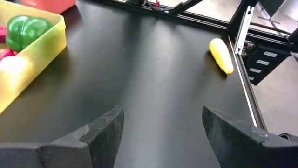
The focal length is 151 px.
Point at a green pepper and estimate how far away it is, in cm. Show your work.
Location: (23, 31)
Edges: (15, 15), (34, 41)
Apparent size = sqrt((34 - 15)**2 + (41 - 15)**2) = 32 px
Physical size ~ 5.9 cm
Distance from the camera = focal length * physical size / apparent size = 151 * 5.9 / 32 = 27.8 cm
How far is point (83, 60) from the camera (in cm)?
34.6
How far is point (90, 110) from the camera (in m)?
0.269
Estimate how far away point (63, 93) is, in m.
0.282
